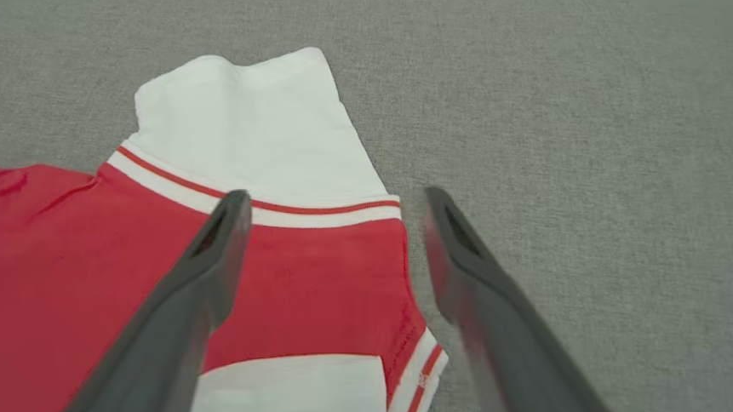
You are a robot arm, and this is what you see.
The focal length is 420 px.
<question>I'm trying to figure out if point (345, 340) or point (20, 101) is closer to the camera. Which? Answer in a sentence.</question>
<answer>It's point (345, 340).</answer>
<question>Which of point (106, 274) or point (479, 283) is the shorter distance from the camera? Answer in a sentence.</question>
<answer>Point (479, 283) is the nearer one.</answer>
<question>Between point (275, 386) and point (287, 149), which is further from where the shot was taken? Answer in a sentence.</question>
<answer>Point (287, 149), it's more distant.</answer>
<question>Work out how far point (345, 340) is from point (20, 101). Tell me briefly.</question>
<answer>roughly 24.8 centimeters</answer>
<question>I'd like the distance from the camera to point (66, 40). Tell me briefly.</question>
<answer>25.8 centimeters from the camera.</answer>
<question>Give the 3D distance separating point (479, 283) and point (287, 149). Tell me briefly.</question>
<answer>Looks like 16.7 centimeters.</answer>
